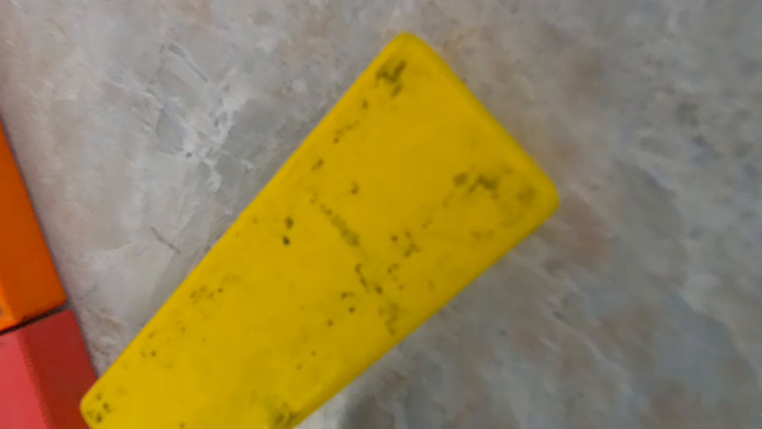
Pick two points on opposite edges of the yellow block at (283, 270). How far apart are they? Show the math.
Physical size ~ 3.0 cm
Opposite edges: (237, 218), (369, 367)
Size in pixels = sqrt((369 - 237)**2 + (367 - 218)**2) = 199 px
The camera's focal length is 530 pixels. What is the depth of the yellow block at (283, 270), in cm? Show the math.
Depth = focal length * physical size / size in pixels = 530 * 3.0 / 199 = 8.0 cm
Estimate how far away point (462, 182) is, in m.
0.07
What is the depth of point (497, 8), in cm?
7.9
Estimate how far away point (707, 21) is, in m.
0.07
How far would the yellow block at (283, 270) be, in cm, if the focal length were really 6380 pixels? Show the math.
Depth = focal length * physical size / size in pixels = 6380 * 3.0 / 199 = 96.2 cm
